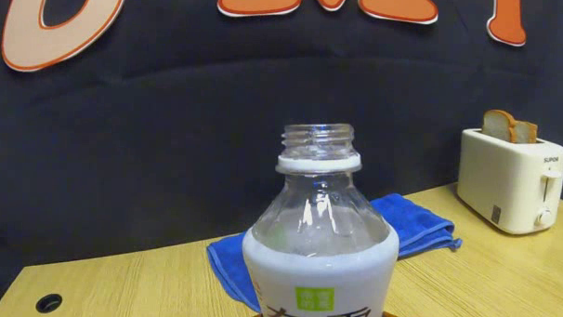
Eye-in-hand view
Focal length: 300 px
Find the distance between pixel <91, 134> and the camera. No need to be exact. 39 centimetres
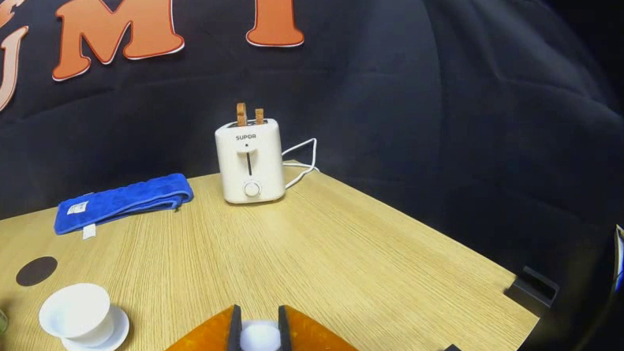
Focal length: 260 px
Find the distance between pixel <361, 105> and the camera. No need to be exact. 83 centimetres
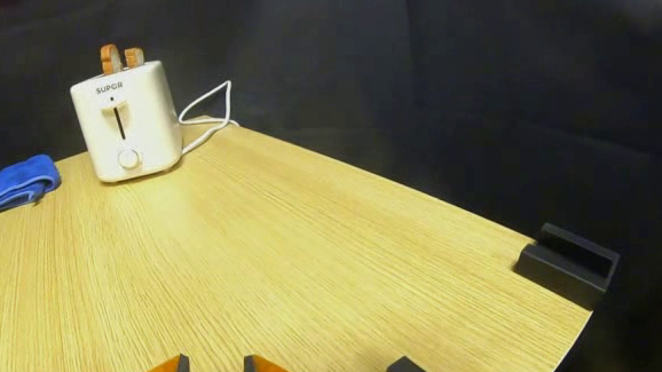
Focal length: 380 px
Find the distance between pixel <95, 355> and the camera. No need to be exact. 17 centimetres
